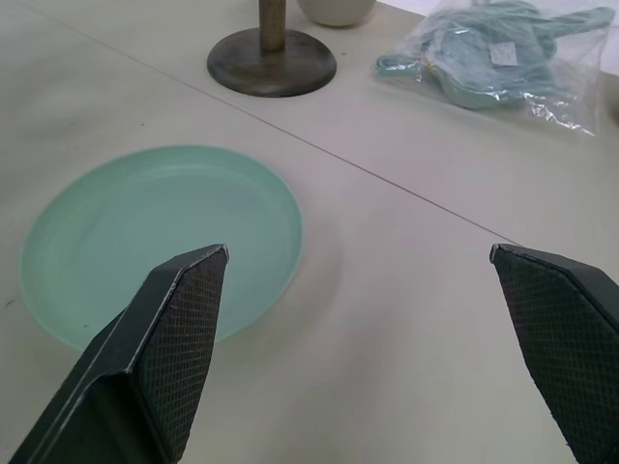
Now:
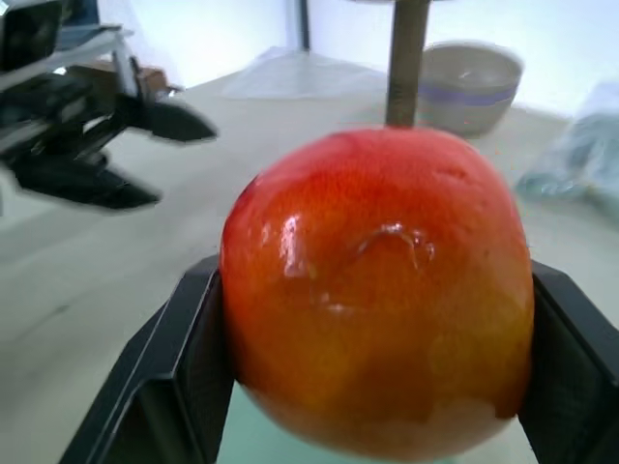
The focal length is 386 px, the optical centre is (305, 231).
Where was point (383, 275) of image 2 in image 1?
out of view
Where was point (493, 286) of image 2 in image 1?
out of view
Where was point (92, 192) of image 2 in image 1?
out of view
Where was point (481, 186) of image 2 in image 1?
out of view
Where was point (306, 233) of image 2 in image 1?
out of view
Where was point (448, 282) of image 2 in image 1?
out of view
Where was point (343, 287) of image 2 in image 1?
out of view
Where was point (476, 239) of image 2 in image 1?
out of view
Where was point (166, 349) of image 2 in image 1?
on the gripper
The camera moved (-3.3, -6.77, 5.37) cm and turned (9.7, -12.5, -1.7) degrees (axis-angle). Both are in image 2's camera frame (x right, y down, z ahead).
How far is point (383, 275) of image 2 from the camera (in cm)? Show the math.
Match in image 1: out of view, so can't triangulate
Estimated depth: about 6.1 cm
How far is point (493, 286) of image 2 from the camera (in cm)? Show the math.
Match in image 1: out of view, so can't triangulate
Estimated depth: about 6.2 cm
